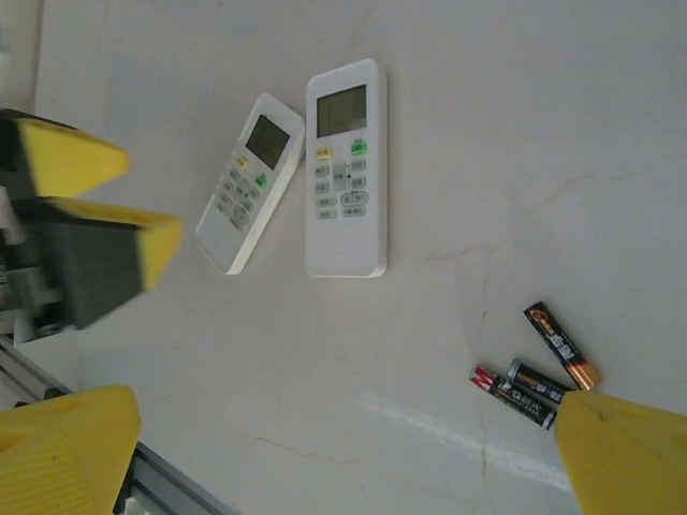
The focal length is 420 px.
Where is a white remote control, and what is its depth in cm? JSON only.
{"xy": [268, 152], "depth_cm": 29.9}
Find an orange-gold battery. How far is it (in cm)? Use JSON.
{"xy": [585, 376], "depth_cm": 18.5}
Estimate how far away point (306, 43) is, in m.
0.298
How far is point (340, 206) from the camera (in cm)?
25.7
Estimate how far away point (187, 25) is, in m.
0.382
